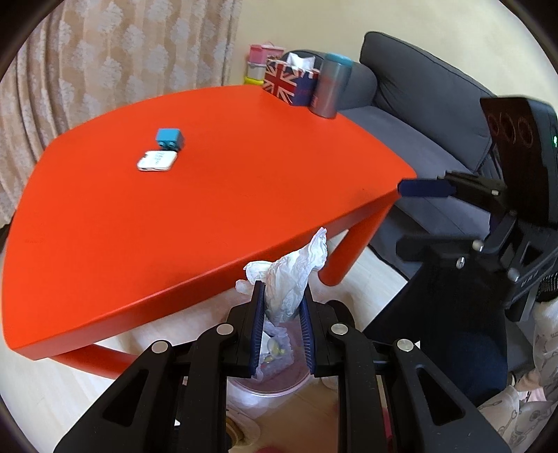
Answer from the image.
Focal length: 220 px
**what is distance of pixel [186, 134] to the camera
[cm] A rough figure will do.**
Maybe 29 centimetres.

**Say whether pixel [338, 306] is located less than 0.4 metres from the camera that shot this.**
no

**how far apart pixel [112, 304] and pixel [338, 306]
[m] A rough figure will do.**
roughly 0.62 metres

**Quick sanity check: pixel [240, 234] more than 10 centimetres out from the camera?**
yes

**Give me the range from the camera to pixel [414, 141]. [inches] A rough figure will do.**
25 inches.

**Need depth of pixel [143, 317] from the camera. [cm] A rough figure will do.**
The camera is 15 centimetres from pixel [143, 317].

